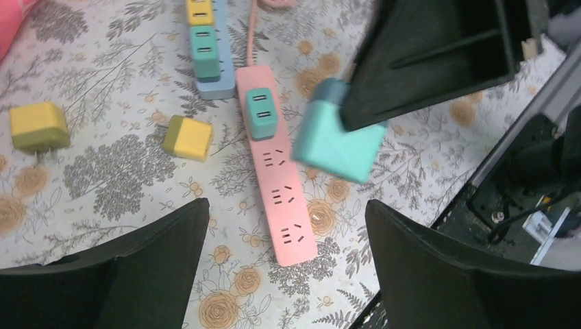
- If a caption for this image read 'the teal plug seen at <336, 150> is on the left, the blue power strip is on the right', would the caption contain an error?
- Yes.
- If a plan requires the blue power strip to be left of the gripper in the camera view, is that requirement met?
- Yes.
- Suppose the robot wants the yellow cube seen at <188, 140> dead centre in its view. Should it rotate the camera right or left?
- Left.
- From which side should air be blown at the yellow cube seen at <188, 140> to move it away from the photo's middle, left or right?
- Right.
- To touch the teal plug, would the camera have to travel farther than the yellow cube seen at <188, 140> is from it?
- No.
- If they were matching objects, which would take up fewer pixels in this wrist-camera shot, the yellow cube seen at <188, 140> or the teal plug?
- The yellow cube.
